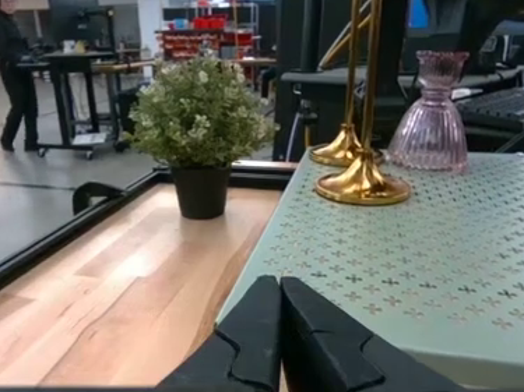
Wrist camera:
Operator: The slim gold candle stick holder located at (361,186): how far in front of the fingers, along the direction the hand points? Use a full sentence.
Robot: Along the tool axis, the slim gold candle stick holder located at (361,186) sits beyond the tool tip by 0.195 m.
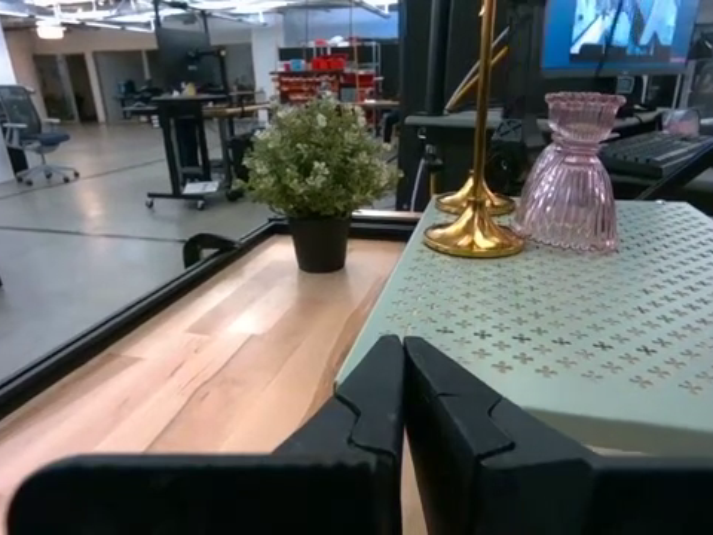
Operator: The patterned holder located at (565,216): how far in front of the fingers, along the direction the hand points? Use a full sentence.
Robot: Along the tool axis, the patterned holder located at (565,216) sits beyond the tool tip by 0.198 m.
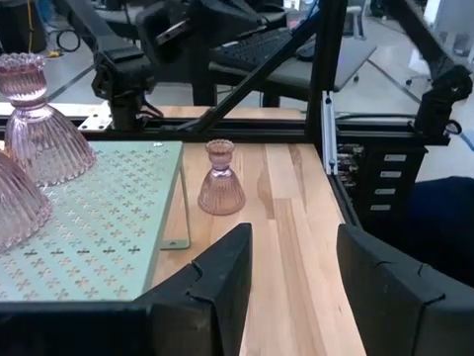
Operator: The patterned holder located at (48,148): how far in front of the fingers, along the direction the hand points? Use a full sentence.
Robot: Along the tool axis, the patterned holder located at (48,148) sits beyond the tool tip by 0.155 m.
